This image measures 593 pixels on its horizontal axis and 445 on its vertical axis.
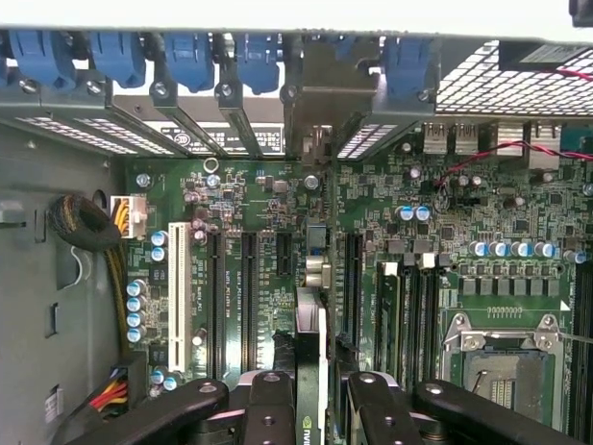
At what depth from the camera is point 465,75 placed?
0.461 feet

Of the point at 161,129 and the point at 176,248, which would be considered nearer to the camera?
the point at 161,129

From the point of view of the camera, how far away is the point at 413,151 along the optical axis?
0.731 feet

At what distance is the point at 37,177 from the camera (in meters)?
0.16

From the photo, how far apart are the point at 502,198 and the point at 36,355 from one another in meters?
0.26

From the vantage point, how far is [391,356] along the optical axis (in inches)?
9.01

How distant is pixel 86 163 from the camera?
7.63 inches

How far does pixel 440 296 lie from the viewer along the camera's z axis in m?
0.23

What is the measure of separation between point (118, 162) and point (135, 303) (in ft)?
0.27

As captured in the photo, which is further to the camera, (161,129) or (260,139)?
(260,139)

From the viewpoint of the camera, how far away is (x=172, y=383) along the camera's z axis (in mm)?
221

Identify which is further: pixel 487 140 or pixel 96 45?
pixel 487 140

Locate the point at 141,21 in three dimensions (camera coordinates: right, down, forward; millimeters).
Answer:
(-31, -40, 75)

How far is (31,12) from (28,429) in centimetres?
15.9

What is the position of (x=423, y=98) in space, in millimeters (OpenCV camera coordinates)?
(39, -38, 117)

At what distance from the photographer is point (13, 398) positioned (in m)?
0.14

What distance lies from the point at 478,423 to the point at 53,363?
6.87 inches
